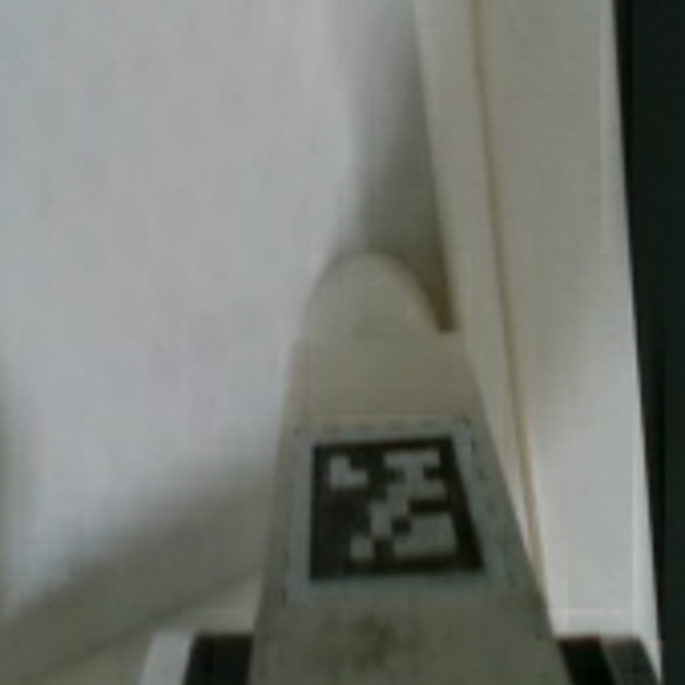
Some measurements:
1. Point (392, 280) is how far from the camera? Roughly is fine.
13 cm.
2. Camera distance of point (408, 267)? Roughly is fine.
13 cm.
3. what is distance between point (392, 280) and point (541, 82)
Roughly is fine.
4 cm.
4. What's the camera depth reading for point (58, 388)? Roughly is fine.
14 cm.
5. How much distance separates the camera from point (396, 457)? Roughly is fine.
8 cm.
6. How far is point (396, 457) away from point (58, 388)? Roughly is fine.
9 cm.
7. Could you tell me how far apart point (654, 517) and point (408, 267) really are? Roughly is fine.
7 cm.
8. Figure out whether point (541, 82) or point (78, 372) is nearer the camera.
Point (541, 82).
